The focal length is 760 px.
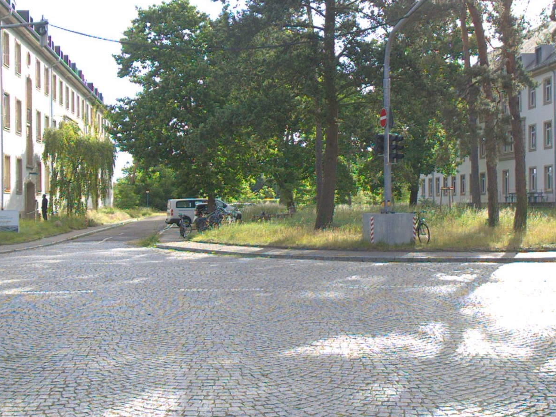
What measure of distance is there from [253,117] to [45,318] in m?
17.7

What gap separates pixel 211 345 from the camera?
827cm

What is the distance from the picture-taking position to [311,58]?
93.1ft

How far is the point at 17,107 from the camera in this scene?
4781cm

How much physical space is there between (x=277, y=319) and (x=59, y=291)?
16.3ft

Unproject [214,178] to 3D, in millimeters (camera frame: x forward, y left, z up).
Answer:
(42543, 3551, 1580)

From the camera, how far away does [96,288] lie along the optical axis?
1377 centimetres

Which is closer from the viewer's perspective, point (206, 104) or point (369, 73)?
point (369, 73)

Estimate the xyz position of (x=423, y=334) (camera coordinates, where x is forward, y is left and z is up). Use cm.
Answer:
(888, -170, -139)

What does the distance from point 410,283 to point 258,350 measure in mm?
6853

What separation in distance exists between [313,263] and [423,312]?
8.62 m

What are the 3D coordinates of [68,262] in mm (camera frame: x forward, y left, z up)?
(20519, 5657, -1385)

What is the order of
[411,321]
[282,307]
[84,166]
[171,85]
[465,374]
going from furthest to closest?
1. [84,166]
2. [171,85]
3. [282,307]
4. [411,321]
5. [465,374]

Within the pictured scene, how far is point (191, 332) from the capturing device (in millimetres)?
9132

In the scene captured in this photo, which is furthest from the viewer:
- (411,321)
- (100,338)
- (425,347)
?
(411,321)

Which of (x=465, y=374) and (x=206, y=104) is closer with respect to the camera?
(x=465, y=374)

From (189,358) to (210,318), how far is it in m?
2.72

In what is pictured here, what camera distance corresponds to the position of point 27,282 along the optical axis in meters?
15.0

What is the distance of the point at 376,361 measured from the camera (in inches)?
289

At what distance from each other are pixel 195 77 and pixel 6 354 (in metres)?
34.2

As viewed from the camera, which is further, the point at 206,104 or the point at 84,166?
the point at 84,166

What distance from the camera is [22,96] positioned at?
1905 inches

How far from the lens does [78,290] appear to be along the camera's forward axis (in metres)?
13.5
